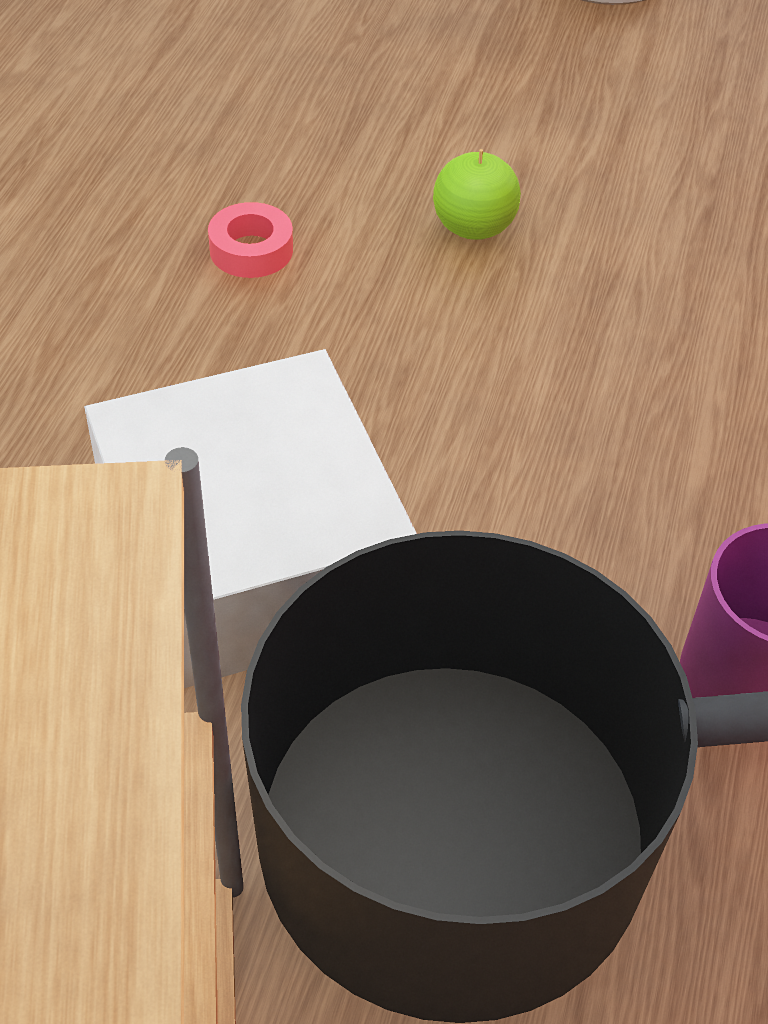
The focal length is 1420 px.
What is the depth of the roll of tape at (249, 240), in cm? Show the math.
True span ≈ 5.7 cm
Endpoints: (209, 240), (292, 240)
Span in the image = 292 - 209 = 83 px
Distance = focal length * true span / span in the image = 1420 * 5.7 / 83 = 97.5 cm
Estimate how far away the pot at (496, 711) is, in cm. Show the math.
True span ≈ 22.5 cm
Endpoints: (312, 961), (599, 572)
Span in the image = sqrt((599 - 312)^2 + (961 - 572)^2) = 483 px
Distance = focal length * true span / span in the image = 1420 * 22.5 / 483 = 66.1 cm
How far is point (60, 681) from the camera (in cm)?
39.8
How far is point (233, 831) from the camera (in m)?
0.639
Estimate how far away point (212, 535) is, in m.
0.738
